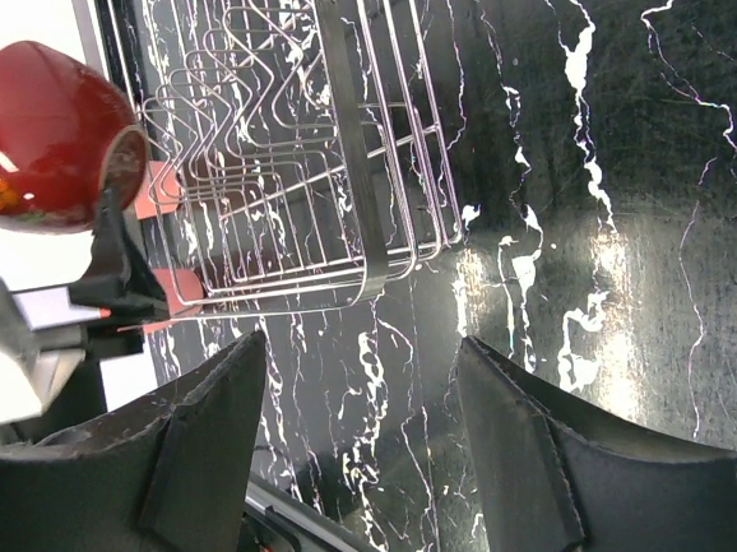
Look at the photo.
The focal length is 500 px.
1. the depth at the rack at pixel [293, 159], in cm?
42.0 centimetres
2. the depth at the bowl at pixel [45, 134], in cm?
25.6 centimetres
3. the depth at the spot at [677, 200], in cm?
22.0 centimetres
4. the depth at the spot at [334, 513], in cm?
48.2 centimetres
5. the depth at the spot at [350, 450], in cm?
44.2 centimetres
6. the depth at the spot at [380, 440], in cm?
40.7 centimetres
